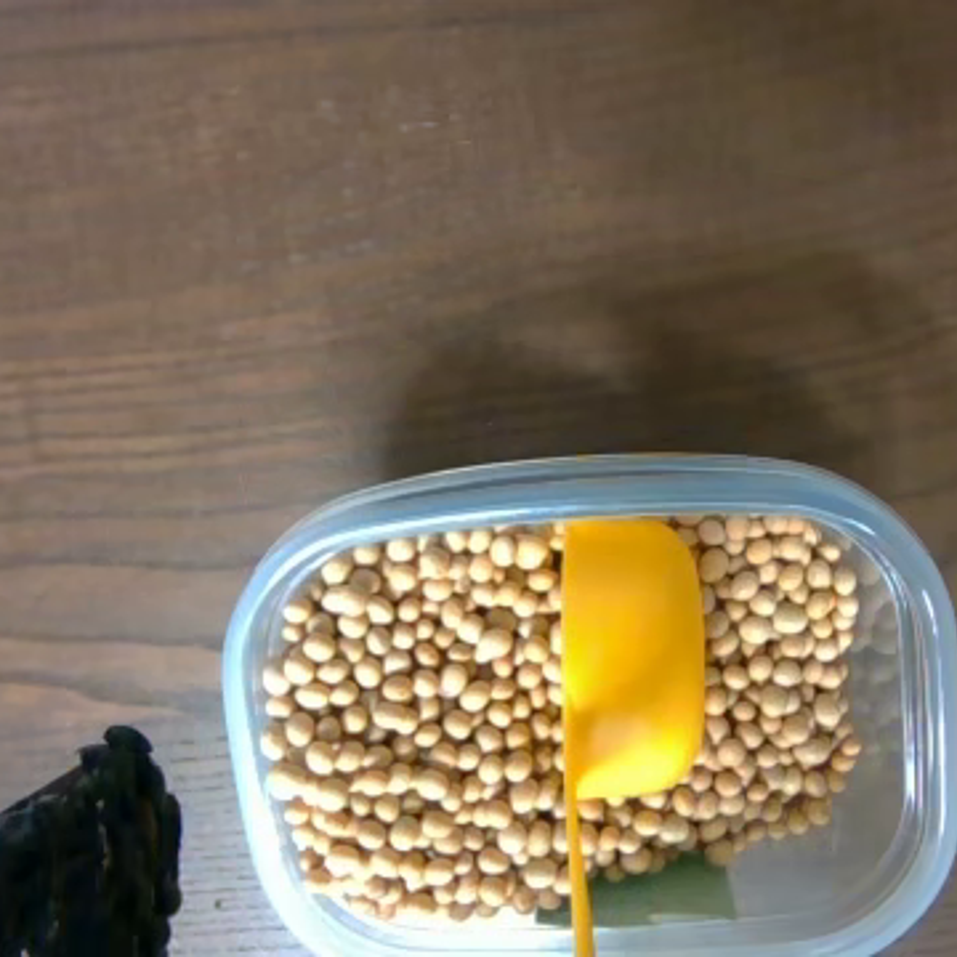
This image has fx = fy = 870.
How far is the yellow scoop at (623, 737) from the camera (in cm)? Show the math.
True span ≈ 3.2 cm
Opposite edges: (564, 738), (702, 736)
Span in the image = √((702 − 564)² + (738 − 736)²) = 138 px
Depth = focal length × true span ÷ span in the image = 870 × 3.2 ÷ 138 = 20.2 cm
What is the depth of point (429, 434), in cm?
25.5
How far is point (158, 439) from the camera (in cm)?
25.8
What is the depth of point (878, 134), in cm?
23.7
